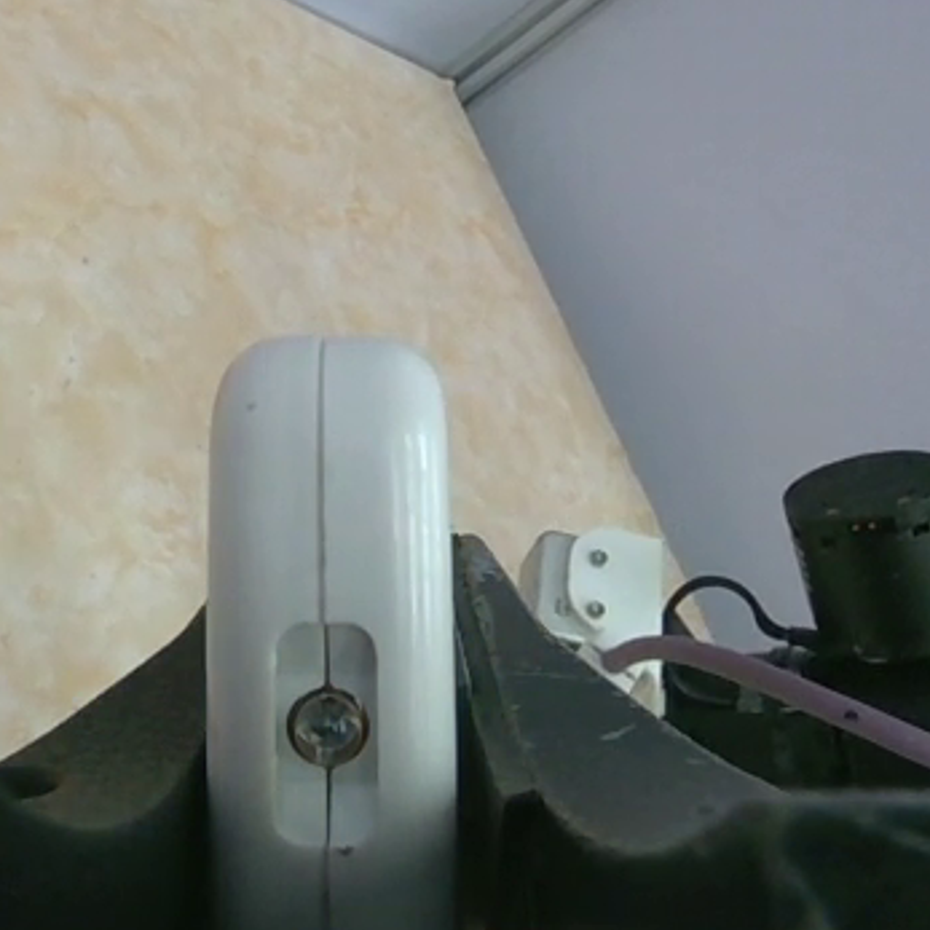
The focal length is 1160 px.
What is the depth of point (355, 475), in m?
0.081
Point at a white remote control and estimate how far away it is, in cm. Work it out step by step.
Pixel: (330, 443)
Edge pixels: (207, 697), (456, 694)
Size in the image = √((456 - 207)² + (697 - 694)²) = 249 px
Actual size ≈ 1.7 cm
Distance = focal length × actual size / size in the image = 1160 × 1.7 / 249 = 7.9 cm
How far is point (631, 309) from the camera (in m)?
0.905
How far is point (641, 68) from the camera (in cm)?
90.8
